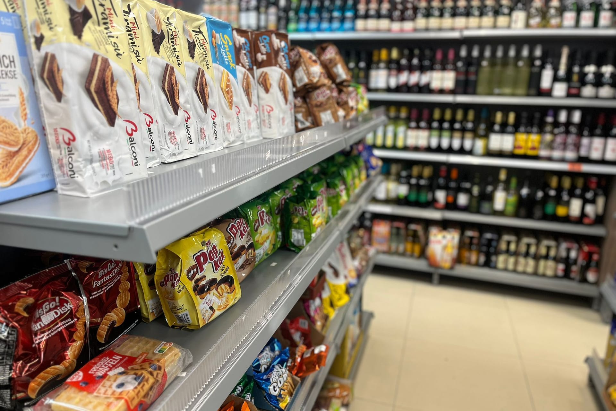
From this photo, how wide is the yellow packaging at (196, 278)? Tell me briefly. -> Roughly 14.4 centimetres.
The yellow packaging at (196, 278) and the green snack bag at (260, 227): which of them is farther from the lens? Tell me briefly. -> The green snack bag.
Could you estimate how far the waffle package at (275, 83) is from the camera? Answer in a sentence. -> The camera is 111.1 centimetres from the waffle package at (275, 83).
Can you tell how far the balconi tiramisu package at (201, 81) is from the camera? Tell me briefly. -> Depth: 88.1 centimetres.
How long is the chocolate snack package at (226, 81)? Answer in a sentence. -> It measures roughly 23.9 centimetres.
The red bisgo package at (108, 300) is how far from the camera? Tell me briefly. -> Around 80.5 centimetres.
